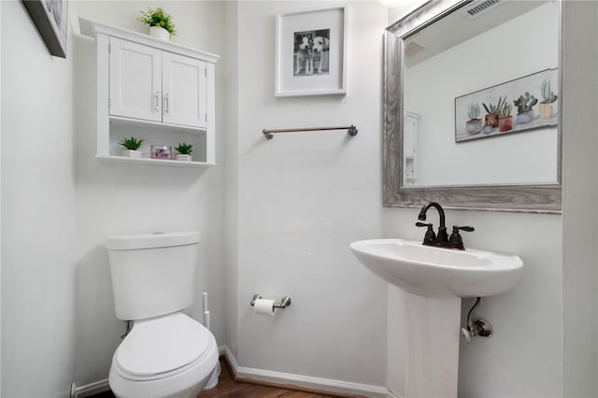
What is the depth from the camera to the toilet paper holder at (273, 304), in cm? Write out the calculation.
Opposite edges: (250, 301), (291, 304)
Physical span parallel to the image plane: about 22.5 cm
Apparent span = sqrt((291 - 250)^2 + (304 - 301)^2) = 41 px
Focal length: about 260 px
Distance from the camera = focal length * physical span / apparent span = 260 * 22.5 / 41 = 142.7 cm
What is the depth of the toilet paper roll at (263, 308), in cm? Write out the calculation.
Opposite edges: (253, 307), (273, 307)
Physical span parallel to the image plane: about 10.9 cm
Apparent span = 273 - 253 = 20 px
Distance from the camera = focal length * physical span / apparent span = 260 * 10.9 / 20 = 141.7 cm
